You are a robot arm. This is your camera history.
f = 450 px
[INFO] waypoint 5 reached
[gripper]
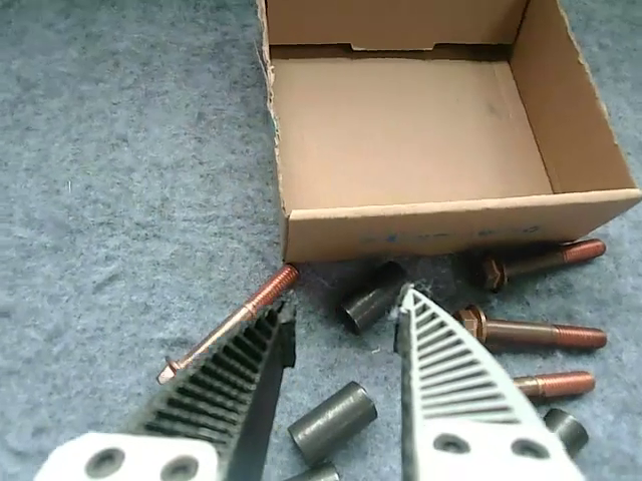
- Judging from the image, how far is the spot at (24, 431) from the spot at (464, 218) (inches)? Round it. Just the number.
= 8
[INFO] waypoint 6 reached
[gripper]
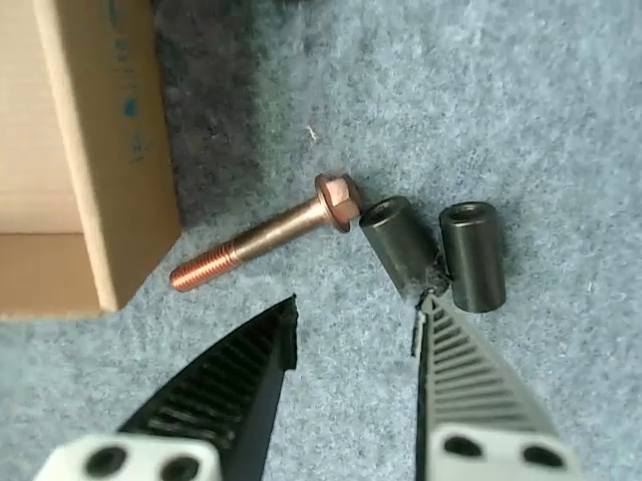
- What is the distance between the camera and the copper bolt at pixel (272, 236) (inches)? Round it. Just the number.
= 6
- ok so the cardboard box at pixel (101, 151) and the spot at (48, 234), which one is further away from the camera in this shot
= spot at (48, 234)
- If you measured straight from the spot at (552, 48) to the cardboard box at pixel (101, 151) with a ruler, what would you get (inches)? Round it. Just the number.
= 5
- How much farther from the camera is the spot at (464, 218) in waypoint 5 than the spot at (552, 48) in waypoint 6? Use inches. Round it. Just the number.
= 2
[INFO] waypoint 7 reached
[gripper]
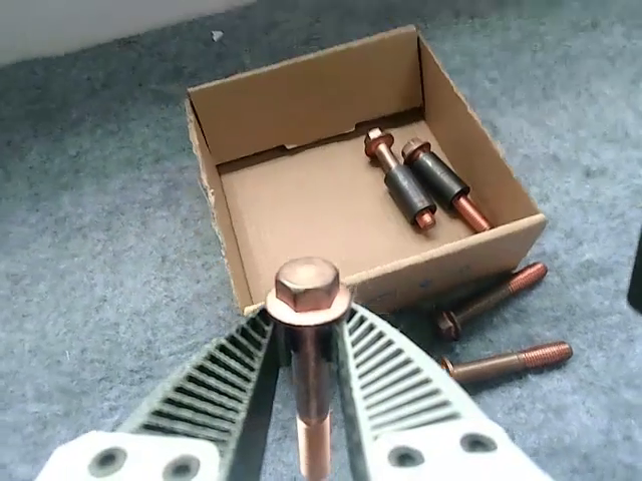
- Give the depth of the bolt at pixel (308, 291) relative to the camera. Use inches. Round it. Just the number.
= 4
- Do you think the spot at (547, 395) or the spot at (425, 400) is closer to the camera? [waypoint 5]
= spot at (425, 400)
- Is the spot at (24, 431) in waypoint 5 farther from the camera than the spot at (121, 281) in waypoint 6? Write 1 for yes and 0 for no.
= 1
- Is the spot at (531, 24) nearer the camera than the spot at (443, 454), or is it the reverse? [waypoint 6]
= spot at (443, 454)
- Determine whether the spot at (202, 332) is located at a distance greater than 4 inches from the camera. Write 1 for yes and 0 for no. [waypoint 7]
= 1
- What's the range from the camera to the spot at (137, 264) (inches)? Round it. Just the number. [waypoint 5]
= 8
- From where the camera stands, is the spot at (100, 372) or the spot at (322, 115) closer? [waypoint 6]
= spot at (322, 115)
